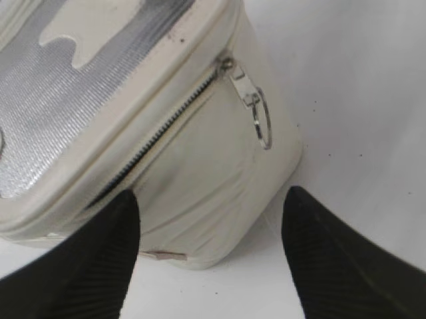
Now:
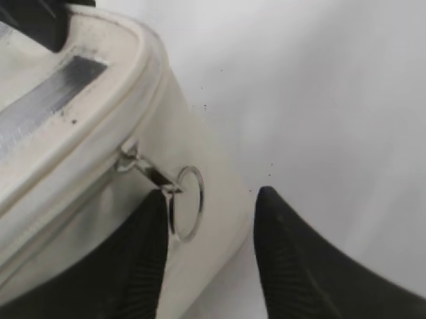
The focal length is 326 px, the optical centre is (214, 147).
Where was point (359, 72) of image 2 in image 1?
[381, 10]
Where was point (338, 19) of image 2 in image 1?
out of view
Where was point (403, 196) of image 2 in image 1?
out of view
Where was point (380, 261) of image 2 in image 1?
[411, 160]
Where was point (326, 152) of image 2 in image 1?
[357, 81]
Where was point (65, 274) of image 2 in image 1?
on the gripper
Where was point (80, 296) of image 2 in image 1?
on the gripper
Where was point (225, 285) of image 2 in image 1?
[279, 197]
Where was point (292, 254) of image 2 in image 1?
on the gripper
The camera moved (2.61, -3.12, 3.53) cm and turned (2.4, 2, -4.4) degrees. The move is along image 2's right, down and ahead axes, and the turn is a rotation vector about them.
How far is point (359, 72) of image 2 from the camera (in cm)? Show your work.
Same point in image 1: (381, 10)
Lens distortion: small
Corrected for the turn = (381, 10) rotated by (-2.4, -2, 4.4) degrees = (374, 40)
Disparity in y = 40 - 72 = -32 px
Pixels from centre = 40 - 147 = -107 px
Depth = (focal length * move down - pixels from centre * move ahead) / disparity = (326 * (-3.12) - (-107) * 3.53) / (-32) = (-1017.12 - (-377.71)) / (-32) = -639.41 / (-32) = 20.0 cm
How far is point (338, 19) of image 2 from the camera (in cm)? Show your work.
Same point in image 1: out of view, so can't triangulate
Depth by eye ~ 22.8 cm
